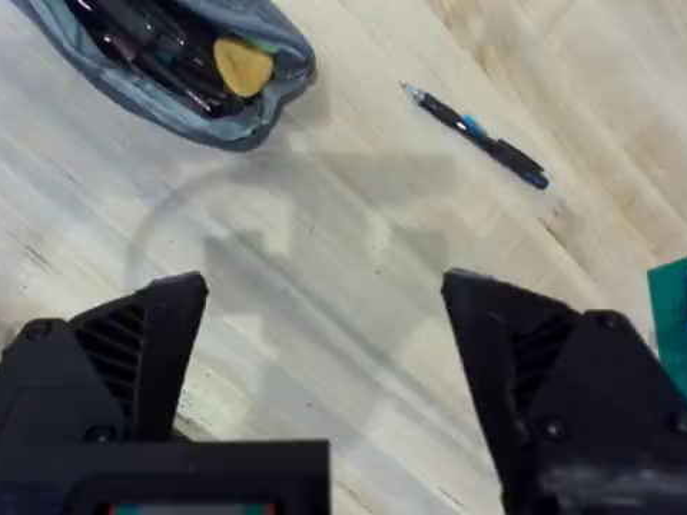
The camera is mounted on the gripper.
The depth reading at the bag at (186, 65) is 34.7 cm.
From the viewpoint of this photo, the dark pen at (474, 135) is 41.2 cm away.
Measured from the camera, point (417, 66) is 39.8 cm away.
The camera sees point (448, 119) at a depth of 40.5 cm.
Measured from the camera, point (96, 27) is 32.4 cm away.
